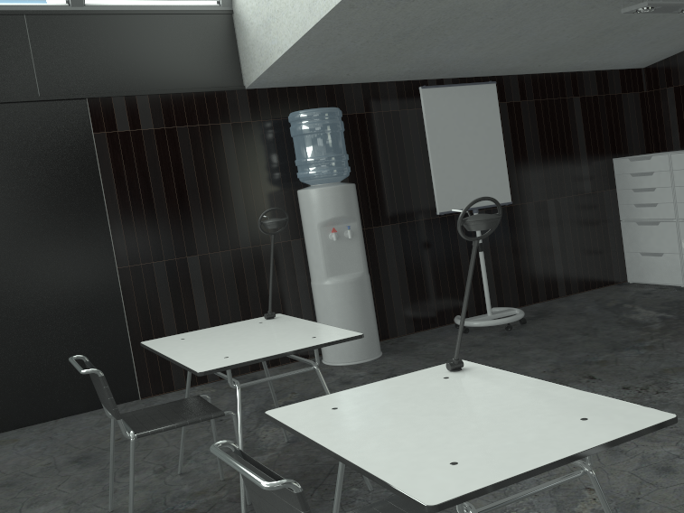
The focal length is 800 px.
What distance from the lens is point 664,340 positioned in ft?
16.7

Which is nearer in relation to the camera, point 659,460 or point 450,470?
point 450,470

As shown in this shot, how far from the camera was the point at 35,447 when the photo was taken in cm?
465

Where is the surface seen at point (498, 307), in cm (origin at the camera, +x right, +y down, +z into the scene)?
(126, 41, 642)

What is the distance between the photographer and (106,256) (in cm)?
526

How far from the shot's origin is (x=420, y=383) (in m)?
2.43

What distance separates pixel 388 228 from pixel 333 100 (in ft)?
3.50

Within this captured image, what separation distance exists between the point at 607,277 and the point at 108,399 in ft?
17.5

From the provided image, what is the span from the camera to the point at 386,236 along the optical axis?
20.3ft

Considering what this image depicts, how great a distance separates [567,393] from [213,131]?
392cm

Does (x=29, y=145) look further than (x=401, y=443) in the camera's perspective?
Yes

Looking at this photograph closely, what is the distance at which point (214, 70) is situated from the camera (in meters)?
5.54

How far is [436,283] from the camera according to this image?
6420mm

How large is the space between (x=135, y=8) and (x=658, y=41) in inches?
165

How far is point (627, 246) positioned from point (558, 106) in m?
1.46

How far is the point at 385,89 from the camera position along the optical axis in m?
6.17

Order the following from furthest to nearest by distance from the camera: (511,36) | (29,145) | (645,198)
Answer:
(645,198) > (511,36) > (29,145)

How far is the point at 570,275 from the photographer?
707cm

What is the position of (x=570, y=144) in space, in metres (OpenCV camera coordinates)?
(2.04, -1.00, 7.03)

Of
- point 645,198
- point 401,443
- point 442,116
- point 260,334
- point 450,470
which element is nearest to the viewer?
point 450,470

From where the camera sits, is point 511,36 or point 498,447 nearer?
point 498,447

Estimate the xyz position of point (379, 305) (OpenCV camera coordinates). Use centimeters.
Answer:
(29, 38, 618)

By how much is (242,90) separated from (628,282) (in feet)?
13.3
